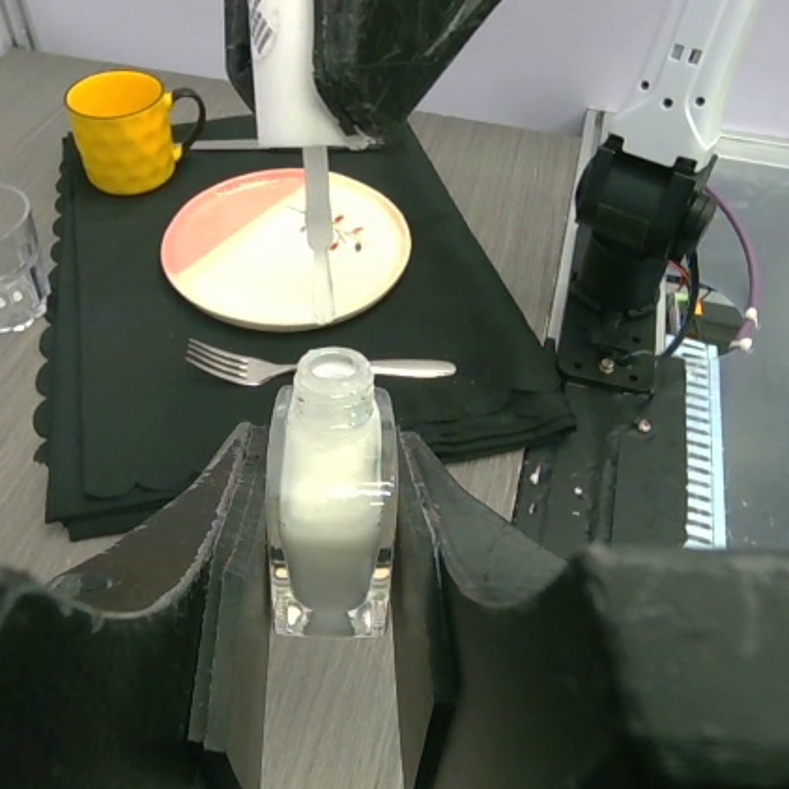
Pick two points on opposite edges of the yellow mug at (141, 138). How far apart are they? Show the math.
Actual span ≈ 11.1 cm
Endpoints: (128, 70), (152, 189)
Span in the image = sqrt((152 - 128)^2 + (189 - 70)^2) = 121 px
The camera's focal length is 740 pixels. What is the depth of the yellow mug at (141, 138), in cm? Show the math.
Depth = focal length * actual span / span in the image = 740 * 11.1 / 121 = 67.9 cm
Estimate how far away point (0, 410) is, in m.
0.517
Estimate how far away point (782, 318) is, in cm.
58.6
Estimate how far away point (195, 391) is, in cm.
51.7
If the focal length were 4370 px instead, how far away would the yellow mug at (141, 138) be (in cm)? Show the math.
Depth = focal length * actual span / span in the image = 4370 * 11.1 / 121 = 400.9 cm
